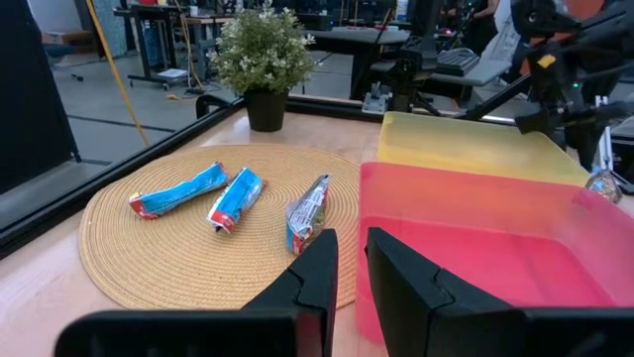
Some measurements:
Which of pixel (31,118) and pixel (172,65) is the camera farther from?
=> Of pixel (31,118) and pixel (172,65), the one farther from the camera is pixel (172,65).
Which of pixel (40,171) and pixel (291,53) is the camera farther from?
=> Of pixel (40,171) and pixel (291,53), the one farther from the camera is pixel (40,171).
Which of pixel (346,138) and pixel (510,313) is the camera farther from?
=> Of pixel (346,138) and pixel (510,313), the one farther from the camera is pixel (346,138).
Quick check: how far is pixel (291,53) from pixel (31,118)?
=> Pixel (291,53) and pixel (31,118) sit about 1971 mm from each other.
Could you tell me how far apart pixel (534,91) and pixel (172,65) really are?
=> distance from pixel (534,91) to pixel (172,65) is roughly 4104 mm
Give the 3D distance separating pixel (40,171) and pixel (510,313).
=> Between pixel (40,171) and pixel (510,313), the distance is 2459 mm.
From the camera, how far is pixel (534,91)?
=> Pixel (534,91) sits 479 mm from the camera.
